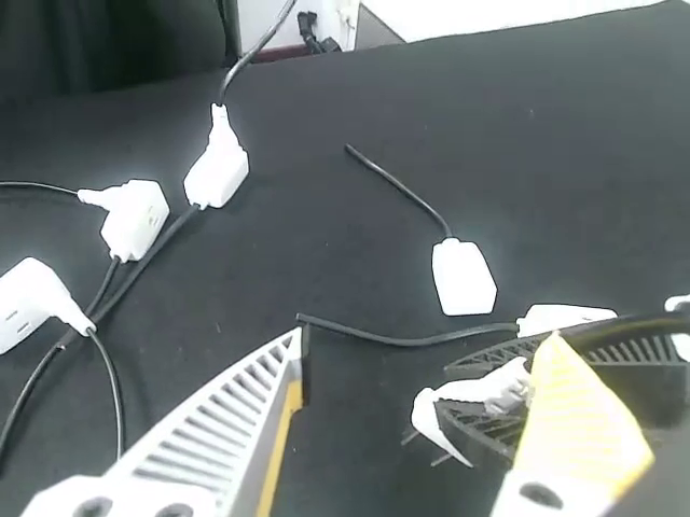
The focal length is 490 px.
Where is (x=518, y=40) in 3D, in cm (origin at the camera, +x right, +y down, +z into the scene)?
(18.7, -21.5, 49.8)

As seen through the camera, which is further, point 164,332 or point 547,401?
point 164,332

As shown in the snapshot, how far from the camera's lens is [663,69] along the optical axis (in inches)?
18.86

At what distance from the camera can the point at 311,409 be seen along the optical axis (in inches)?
10.14

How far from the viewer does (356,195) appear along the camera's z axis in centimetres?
35.6

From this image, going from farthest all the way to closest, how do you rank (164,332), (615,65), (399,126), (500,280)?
(615,65) → (399,126) → (500,280) → (164,332)

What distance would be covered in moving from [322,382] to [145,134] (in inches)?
9.74

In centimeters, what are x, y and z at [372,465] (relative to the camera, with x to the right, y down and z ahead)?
(1.9, 10.5, 24.2)

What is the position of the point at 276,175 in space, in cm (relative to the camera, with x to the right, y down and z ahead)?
(-4.2, -5.8, 36.5)

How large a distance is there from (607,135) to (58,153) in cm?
43.7

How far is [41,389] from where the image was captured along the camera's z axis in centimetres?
25.8

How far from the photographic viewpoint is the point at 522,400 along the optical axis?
6.11 inches

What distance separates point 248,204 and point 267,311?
0.295ft

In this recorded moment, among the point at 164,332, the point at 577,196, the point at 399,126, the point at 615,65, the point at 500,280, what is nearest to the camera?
the point at 164,332

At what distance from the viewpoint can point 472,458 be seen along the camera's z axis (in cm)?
15.4

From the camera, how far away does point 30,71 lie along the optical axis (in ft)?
1.325

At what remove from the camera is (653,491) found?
0.243ft

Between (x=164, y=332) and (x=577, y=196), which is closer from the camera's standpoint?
(x=164, y=332)

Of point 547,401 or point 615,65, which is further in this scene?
point 615,65

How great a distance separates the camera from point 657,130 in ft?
1.373

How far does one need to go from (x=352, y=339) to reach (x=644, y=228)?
229 mm

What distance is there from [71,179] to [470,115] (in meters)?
0.318

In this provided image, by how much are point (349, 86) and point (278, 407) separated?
381mm
